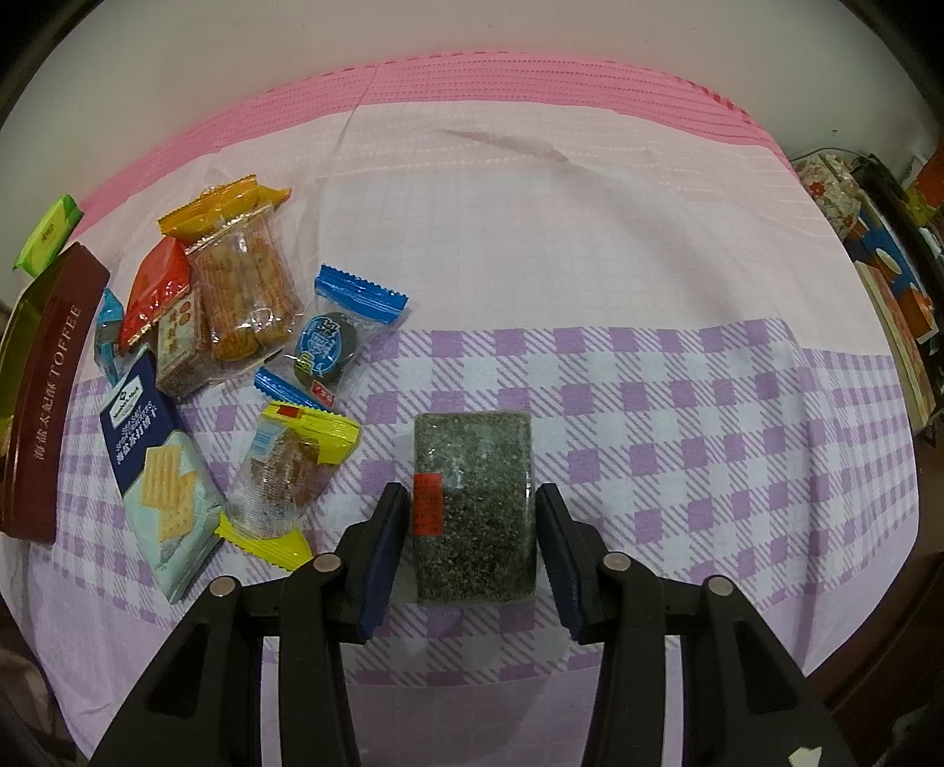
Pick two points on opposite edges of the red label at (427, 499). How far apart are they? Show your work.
Actual span ≈ 1.9 cm
Edges: (427, 473), (427, 535)
Apparent span = 535 - 473 = 62 px
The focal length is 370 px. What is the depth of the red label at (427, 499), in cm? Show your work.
Distance = focal length · actual span / apparent span = 370 · 1.9 / 62 = 11.3 cm
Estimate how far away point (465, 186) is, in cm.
18.9
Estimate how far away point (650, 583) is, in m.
0.068
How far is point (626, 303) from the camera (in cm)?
15.9
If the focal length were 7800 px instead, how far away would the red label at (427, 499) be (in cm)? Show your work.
Distance = focal length · actual span / apparent span = 7800 · 1.9 / 62 = 239.0 cm
